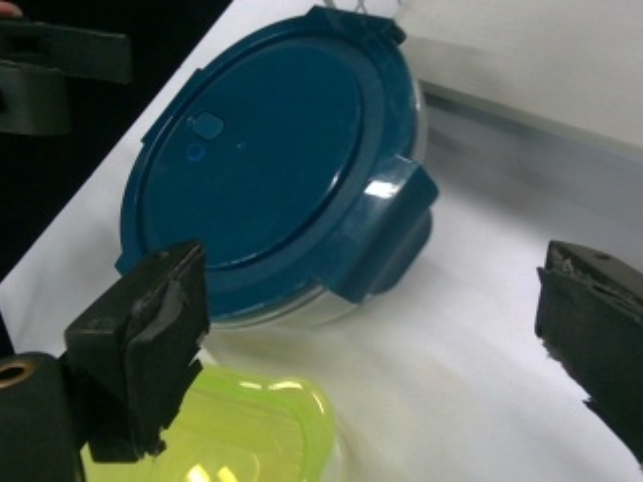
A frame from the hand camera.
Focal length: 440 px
> From this vantage point, how far off is the lid at (262, 151)? Reply in plain English.
Estimated at 17.7 centimeters.
> 50 centimeters — is pixel (424, 256) closer than that to the camera?
Yep
> How far back from the lens is pixel (37, 374)? Reply in plain English.
6.3 centimeters, roughly.
> how far pixel (555, 31) from pixel (424, 256)
Reply in plain English.
Approximately 11.9 centimeters.
> Pixel (326, 233) and pixel (555, 31): which one is nearer to the camera? Reply in plain English.
The closer one is pixel (326, 233).
> How far do you reckon the lid at (262, 151) is from pixel (37, 374)? Reply in plain English.
Straight line: 12.7 centimeters.
> In terms of distance from the camera, does pixel (531, 394) exceed pixel (605, 332)?
Yep
> How far away does pixel (447, 83) sit from the point where this was shot? Reply in plain English.
Depth: 21.4 centimeters.
